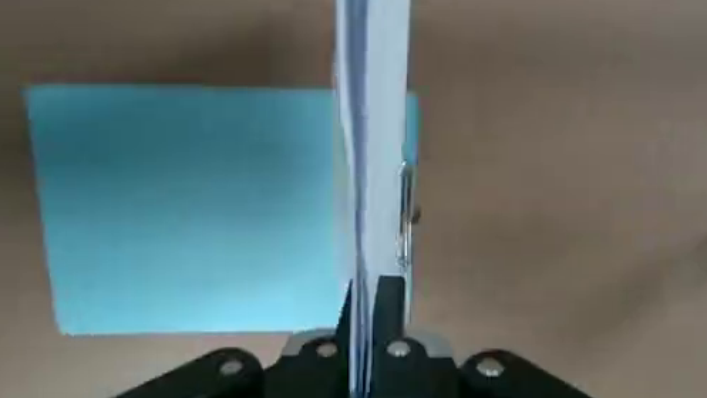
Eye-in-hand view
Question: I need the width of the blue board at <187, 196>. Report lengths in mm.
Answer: Around 240 mm across.

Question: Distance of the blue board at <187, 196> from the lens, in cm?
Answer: Its depth is about 46.1 cm.

